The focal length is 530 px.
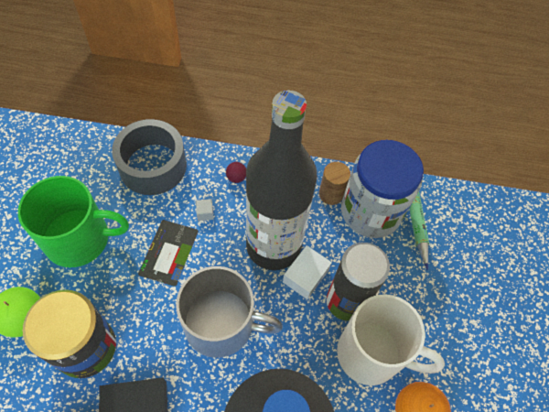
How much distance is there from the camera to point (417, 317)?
581 mm

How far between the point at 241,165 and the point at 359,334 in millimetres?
280

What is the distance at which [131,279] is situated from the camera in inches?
27.44

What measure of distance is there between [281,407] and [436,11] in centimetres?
221.3

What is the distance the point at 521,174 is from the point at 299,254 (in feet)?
4.63

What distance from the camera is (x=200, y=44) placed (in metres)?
2.07

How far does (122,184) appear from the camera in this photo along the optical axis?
763mm

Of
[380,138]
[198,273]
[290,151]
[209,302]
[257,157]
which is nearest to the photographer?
[290,151]

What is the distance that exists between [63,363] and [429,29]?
6.642 ft

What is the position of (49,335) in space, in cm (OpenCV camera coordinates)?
(-23.1, 13.3, 55.0)

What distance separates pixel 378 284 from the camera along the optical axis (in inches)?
22.47

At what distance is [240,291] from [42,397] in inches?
10.21

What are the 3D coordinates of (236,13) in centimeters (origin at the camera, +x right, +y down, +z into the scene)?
(-15.5, -78.4, 216.2)

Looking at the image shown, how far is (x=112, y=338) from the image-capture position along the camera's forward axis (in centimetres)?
63.3

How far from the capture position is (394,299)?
59.3 centimetres

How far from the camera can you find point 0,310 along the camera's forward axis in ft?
2.02

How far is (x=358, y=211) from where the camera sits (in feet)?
2.28

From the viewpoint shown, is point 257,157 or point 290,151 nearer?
point 290,151

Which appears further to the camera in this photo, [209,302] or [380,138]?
[380,138]

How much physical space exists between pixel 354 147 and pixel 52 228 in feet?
4.31

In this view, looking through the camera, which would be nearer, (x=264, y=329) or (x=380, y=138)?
(x=264, y=329)

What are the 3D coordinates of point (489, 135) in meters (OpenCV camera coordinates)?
(0.779, -0.257, 1.929)

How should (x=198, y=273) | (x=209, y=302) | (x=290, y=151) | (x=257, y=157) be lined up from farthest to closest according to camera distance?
(x=209, y=302) > (x=198, y=273) > (x=257, y=157) > (x=290, y=151)
